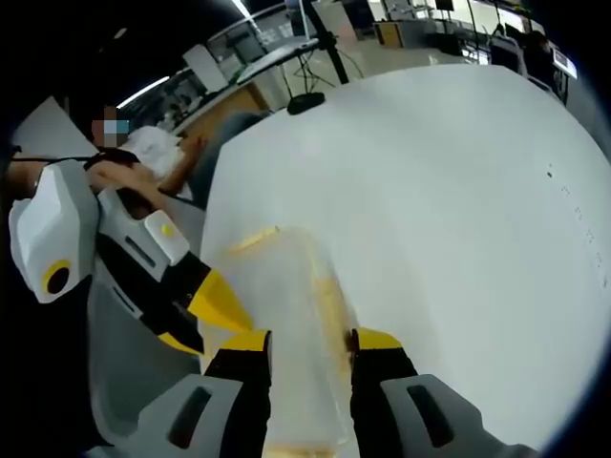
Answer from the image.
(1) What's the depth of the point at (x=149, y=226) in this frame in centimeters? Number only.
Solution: 7.5
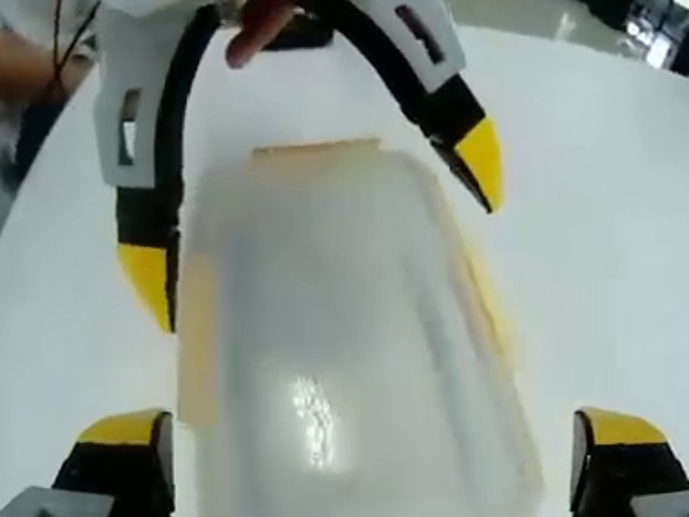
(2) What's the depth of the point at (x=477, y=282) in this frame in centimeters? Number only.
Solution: 22.8
